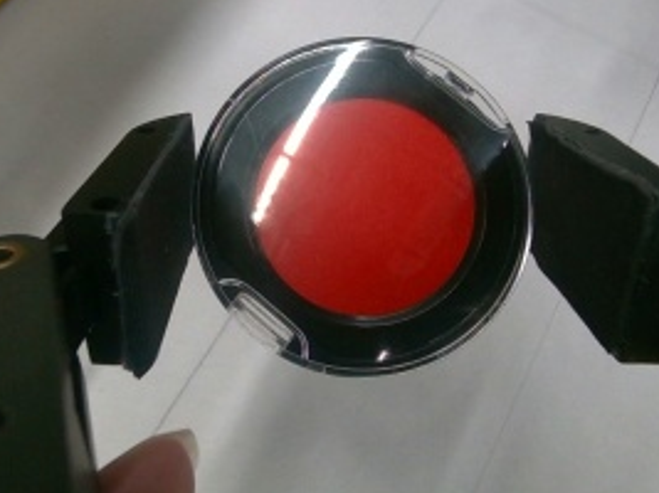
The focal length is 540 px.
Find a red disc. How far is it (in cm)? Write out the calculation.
Location: (364, 200)
Edges: (287, 129), (442, 284)
Size in the image = √((442 − 287)² + (284 − 129)²) = 219 px
Actual size ≈ 3.7 cm
Depth = focal length × actual size / size in the image = 540 × 3.7 / 219 = 9.1 cm
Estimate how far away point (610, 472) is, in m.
0.17
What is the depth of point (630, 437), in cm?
16.9
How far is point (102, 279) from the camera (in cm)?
7.6
